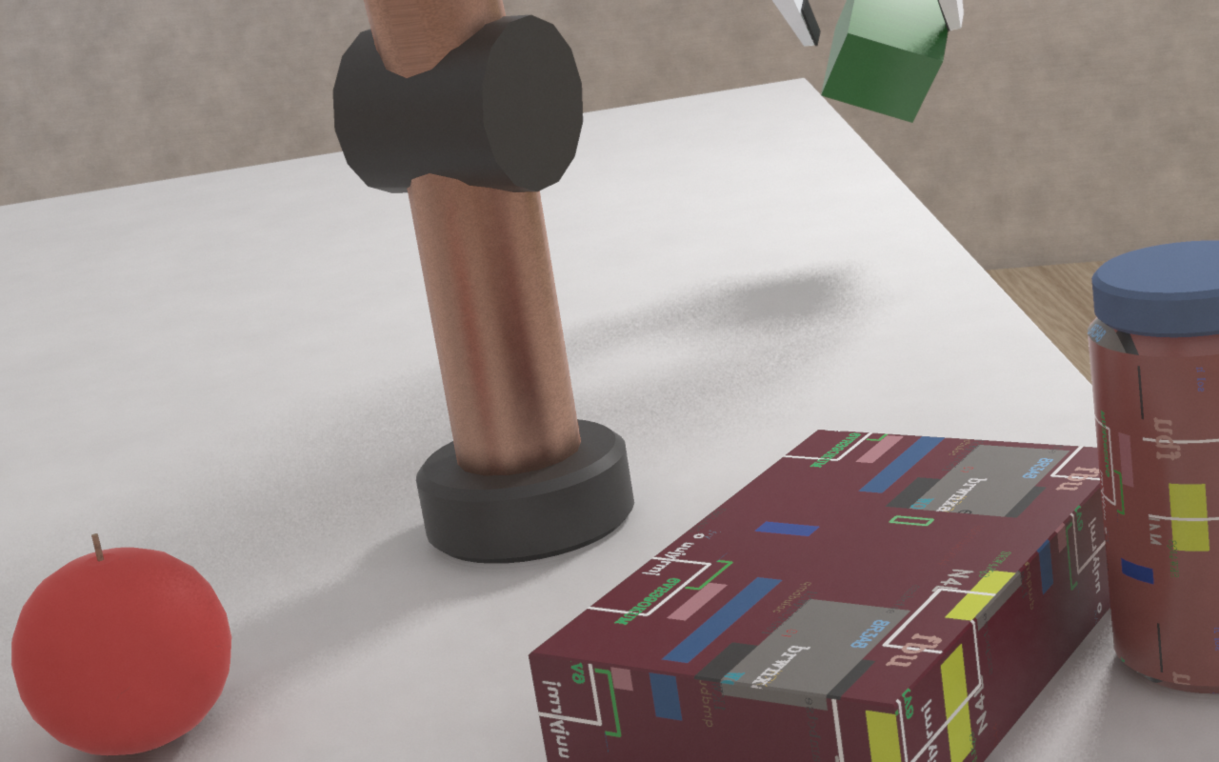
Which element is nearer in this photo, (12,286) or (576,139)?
(576,139)

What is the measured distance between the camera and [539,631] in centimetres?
82.9

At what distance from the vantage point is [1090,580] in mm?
751

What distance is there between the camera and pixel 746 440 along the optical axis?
1.005 metres

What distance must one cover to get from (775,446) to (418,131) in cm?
25.0

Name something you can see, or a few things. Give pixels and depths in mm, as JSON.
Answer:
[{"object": "cube", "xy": [886, 55], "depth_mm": 1195}]

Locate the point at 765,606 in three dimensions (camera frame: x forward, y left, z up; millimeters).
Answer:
(698, -53, -76)

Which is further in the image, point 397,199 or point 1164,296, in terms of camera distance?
point 397,199

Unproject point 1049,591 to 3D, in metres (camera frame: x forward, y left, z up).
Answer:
(0.717, -0.153, -0.073)

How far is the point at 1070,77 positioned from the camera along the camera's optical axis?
11.142 feet

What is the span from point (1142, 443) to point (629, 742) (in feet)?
0.639

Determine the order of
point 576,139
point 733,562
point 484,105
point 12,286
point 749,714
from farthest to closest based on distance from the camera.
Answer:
point 12,286
point 576,139
point 484,105
point 733,562
point 749,714

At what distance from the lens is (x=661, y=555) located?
75.3 cm

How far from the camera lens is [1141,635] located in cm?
70.0

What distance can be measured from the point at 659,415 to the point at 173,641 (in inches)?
14.60

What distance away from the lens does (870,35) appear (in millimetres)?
1189

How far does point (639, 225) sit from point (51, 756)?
29.99 inches

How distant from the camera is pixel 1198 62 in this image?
3341 millimetres
